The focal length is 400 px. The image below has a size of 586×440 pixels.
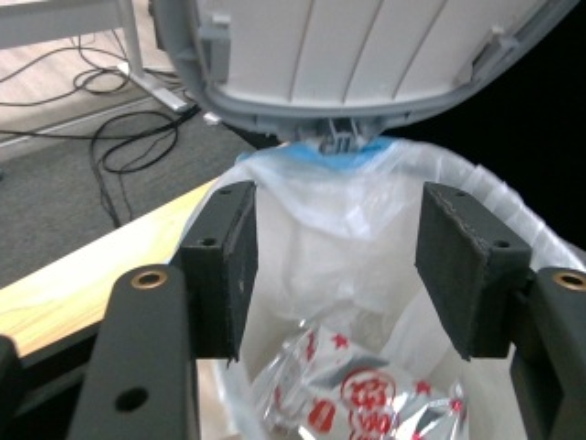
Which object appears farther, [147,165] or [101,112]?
[101,112]

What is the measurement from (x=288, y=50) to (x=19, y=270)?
49.91 inches

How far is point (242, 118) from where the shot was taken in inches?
8.68

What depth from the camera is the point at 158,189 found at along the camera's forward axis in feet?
4.767

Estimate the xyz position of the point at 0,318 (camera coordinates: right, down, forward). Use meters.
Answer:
(-0.286, 0.096, 0.402)

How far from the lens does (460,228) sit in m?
0.087

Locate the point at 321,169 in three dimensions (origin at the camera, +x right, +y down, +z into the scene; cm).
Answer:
(1.7, -3.0, 23.6)

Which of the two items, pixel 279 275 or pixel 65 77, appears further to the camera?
pixel 65 77

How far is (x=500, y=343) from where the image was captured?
0.082 m

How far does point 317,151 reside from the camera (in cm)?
23.6

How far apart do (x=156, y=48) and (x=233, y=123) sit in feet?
7.367

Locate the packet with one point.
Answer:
(347,393)

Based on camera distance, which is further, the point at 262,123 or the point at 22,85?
the point at 22,85

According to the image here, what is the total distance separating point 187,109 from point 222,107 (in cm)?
171.5

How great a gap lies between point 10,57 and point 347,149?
233.5 cm

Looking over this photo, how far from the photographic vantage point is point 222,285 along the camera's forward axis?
0.080m

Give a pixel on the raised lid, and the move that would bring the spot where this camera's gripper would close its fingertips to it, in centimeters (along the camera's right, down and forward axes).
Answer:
(356, 55), offset (2.2, -8.0, 9.6)

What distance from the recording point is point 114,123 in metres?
1.695

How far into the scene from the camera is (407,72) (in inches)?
8.75
